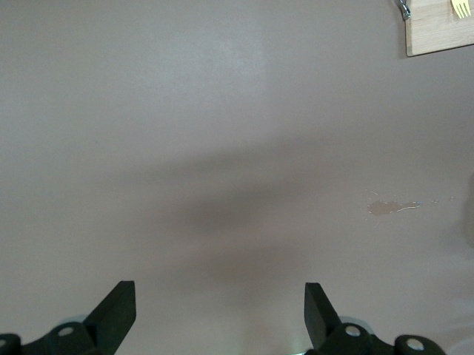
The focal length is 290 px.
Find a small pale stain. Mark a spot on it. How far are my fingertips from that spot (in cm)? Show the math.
Where the fingertips would meet: pixel (221, 289), depth ≈ 16.4 cm
Small pale stain: pixel (392, 208), depth ≈ 58.1 cm
Forward = object depth - fingertip depth = 58.1 - 16.4 = 41.7 cm
Right of the fingertips ≈ 32.3 cm
Down from the fingertips ≈ -0.6 cm
Straight-line distance = √(forward² + right² + down²) = √(41.7² + 32.3² + (-0.6)²) = 52.7 cm
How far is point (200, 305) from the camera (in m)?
0.613
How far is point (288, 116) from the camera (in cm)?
51.8
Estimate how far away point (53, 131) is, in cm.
49.7
